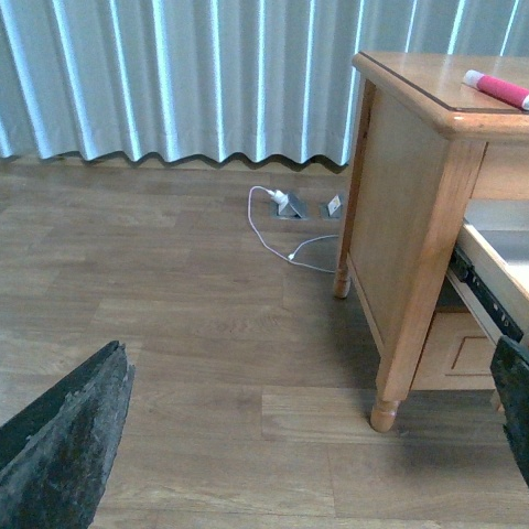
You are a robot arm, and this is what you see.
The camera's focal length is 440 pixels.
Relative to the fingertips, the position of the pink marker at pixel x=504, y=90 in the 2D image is higher.
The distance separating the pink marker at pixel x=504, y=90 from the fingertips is 44.5cm.
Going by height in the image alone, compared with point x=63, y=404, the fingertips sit higher.
